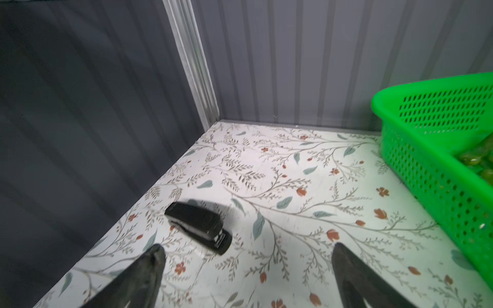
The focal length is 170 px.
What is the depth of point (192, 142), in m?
0.474
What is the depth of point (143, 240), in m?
0.263
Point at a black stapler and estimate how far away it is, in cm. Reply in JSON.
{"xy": [198, 230], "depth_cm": 21.0}
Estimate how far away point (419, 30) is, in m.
0.276
